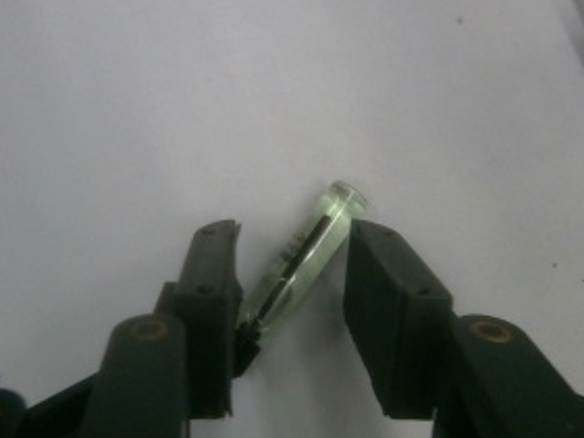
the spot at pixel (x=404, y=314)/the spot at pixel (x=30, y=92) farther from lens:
The spot at pixel (x=30, y=92)
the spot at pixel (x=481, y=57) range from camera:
12.4 centimeters
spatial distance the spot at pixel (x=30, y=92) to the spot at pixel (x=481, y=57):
12.0 centimeters
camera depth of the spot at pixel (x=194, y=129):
11.6 centimeters
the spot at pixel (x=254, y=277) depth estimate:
11.2 centimeters
